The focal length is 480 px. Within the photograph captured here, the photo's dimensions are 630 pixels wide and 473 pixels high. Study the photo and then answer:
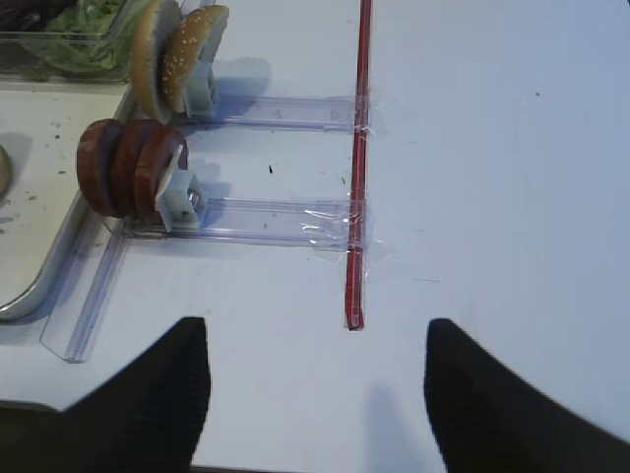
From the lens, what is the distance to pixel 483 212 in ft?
1.101

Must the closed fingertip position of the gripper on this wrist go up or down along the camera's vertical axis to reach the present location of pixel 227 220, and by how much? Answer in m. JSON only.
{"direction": "up", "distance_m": 0.034}

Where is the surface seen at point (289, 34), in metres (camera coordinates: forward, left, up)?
(0.457, 0.026, 0.177)

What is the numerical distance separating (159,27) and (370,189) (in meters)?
0.185

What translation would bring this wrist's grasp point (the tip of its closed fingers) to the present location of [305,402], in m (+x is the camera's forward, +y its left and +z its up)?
(0.140, 0.006, -0.064)

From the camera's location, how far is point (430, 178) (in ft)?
1.157

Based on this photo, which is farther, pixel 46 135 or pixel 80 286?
pixel 46 135

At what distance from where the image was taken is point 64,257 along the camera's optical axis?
0.311 meters

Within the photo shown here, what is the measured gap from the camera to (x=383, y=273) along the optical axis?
1.004 ft

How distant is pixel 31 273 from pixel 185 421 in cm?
25.3

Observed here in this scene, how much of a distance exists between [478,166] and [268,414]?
0.755 ft

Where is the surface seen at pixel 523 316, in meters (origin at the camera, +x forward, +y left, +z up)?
(0.289, -0.123, -0.057)

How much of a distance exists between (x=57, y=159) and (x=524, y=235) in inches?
13.35

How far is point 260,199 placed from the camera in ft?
1.128

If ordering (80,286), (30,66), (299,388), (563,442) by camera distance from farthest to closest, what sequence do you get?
(30,66) → (80,286) → (299,388) → (563,442)

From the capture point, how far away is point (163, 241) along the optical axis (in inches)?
12.70

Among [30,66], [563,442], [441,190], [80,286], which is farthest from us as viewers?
[30,66]

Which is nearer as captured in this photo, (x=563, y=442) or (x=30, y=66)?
(x=563, y=442)

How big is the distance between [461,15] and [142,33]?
0.304 metres

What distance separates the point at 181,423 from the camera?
3.91 inches

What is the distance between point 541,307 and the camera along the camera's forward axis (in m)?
0.293

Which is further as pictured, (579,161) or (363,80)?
(363,80)

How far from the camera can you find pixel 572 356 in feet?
0.902

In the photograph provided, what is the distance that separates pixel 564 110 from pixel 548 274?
0.528 ft

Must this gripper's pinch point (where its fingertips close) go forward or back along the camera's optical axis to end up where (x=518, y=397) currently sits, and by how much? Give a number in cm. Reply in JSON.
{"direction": "back", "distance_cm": 3.8}

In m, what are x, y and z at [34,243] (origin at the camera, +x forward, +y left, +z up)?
(0.316, 0.185, -0.014)

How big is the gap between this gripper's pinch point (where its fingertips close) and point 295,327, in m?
0.168
